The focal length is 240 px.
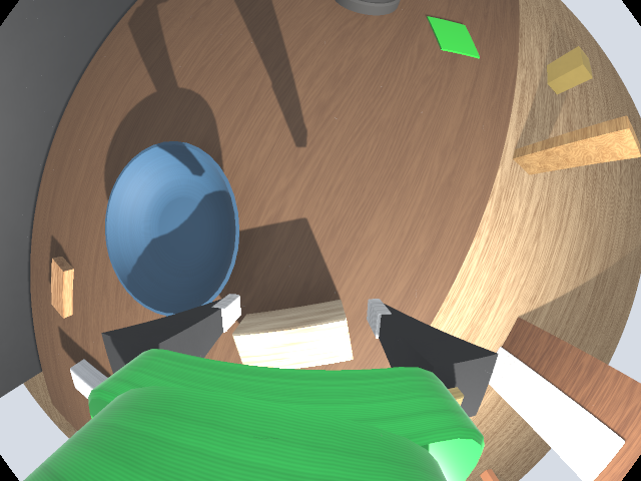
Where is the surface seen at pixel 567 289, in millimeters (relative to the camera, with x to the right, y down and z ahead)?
(1756, 345, 1028)

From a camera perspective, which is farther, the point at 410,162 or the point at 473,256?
the point at 473,256

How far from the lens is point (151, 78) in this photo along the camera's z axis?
203 millimetres

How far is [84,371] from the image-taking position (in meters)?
0.21

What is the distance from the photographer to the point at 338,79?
8.22 inches

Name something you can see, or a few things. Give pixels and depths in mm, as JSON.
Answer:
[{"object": "tile", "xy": [453, 37], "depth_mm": 199}, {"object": "bowl", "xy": [172, 227], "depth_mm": 216}, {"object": "block", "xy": [294, 337], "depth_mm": 180}]

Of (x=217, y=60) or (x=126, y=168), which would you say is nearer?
(x=126, y=168)

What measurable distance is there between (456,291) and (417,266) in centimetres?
98.2

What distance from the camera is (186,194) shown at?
213mm

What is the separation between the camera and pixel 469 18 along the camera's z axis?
0.20m

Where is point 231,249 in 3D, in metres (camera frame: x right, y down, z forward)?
(-0.075, 0.007, 0.194)

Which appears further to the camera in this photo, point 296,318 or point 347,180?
point 347,180

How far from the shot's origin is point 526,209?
978mm

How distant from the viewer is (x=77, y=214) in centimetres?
21.6

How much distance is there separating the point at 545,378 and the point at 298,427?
55.40 inches

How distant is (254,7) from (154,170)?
0.803 feet

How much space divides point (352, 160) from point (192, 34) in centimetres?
27.6

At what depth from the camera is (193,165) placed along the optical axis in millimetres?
194
